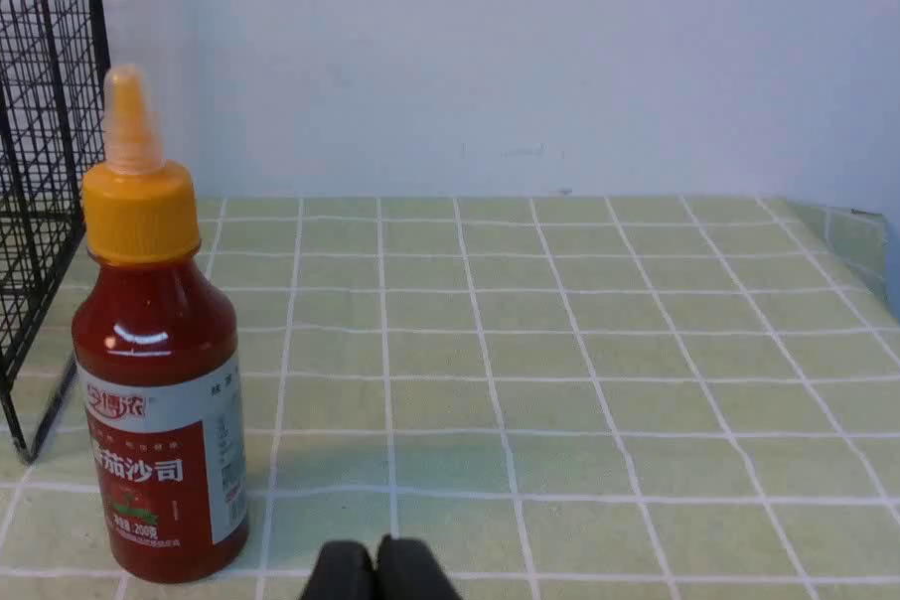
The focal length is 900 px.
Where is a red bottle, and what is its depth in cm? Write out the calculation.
Pixel: (155, 319)
Edges: (72, 335), (234, 312)
Apparent size = √((234 − 72)² + (335 − 312)²) = 164 px
True size ≈ 5.0 cm
Distance from the camera = focal length × true size / apparent size = 900 × 5.0 / 164 = 27.4 cm
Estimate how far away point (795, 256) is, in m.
0.508
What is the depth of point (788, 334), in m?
0.445
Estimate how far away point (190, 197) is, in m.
0.267
